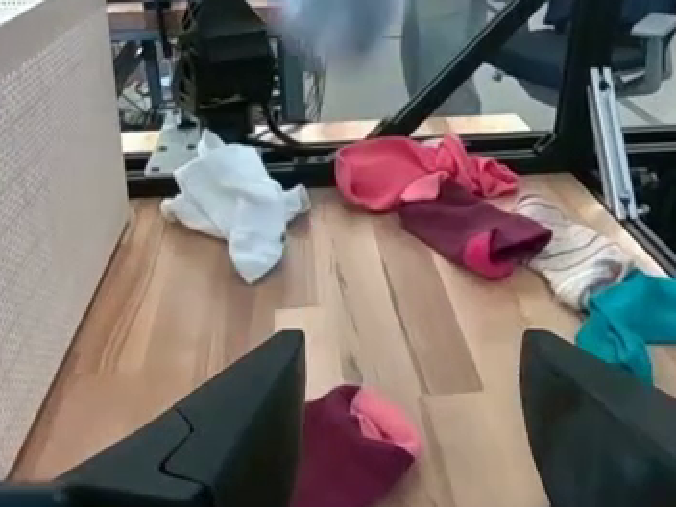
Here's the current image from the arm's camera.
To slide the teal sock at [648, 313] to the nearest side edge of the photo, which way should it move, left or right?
right
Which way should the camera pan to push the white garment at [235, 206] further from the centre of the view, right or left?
right
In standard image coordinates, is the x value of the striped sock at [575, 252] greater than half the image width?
yes
